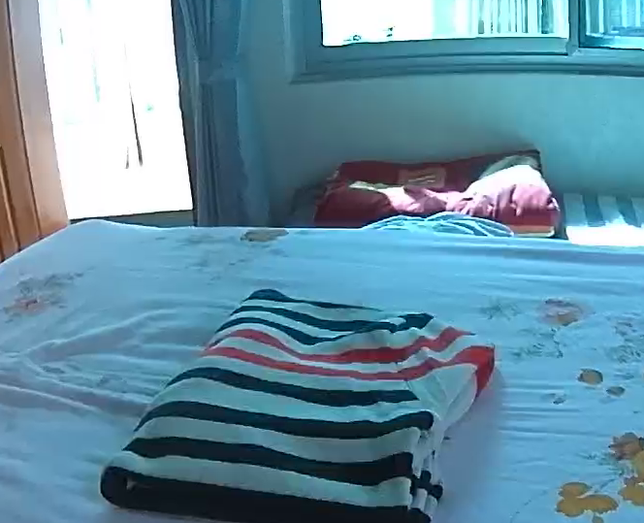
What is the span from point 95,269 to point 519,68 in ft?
5.273

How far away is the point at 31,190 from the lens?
271.1 cm

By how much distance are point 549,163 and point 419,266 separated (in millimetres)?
1480

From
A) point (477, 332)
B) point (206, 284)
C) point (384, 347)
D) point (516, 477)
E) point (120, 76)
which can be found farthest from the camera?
point (120, 76)

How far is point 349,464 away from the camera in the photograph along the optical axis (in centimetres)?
42.2

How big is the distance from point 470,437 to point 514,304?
9.34 inches

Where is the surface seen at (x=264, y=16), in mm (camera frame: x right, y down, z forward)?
(-205, -788, 2247)

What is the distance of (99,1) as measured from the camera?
12.546ft

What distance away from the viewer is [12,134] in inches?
102.30

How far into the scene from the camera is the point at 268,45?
2.277 m

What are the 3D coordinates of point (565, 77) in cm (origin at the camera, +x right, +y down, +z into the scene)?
(70.9, -57.8, 206.6)

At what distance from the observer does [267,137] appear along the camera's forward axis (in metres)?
2.368

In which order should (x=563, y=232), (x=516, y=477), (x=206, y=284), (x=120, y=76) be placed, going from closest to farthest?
(x=516, y=477)
(x=206, y=284)
(x=563, y=232)
(x=120, y=76)

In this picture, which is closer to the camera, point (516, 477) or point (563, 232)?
point (516, 477)

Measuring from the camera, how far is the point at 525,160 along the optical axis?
2.001 meters

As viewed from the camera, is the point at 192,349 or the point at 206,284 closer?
the point at 192,349

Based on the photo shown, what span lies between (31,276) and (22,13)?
2168mm

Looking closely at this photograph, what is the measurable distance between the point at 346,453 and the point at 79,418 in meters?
0.254

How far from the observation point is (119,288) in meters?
0.821

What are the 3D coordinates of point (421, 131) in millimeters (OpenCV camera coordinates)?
(299, -410, 2236)

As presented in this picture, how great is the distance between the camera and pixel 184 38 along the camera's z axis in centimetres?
220.9

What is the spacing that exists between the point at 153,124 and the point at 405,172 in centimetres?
221.4

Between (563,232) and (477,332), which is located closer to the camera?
(477,332)
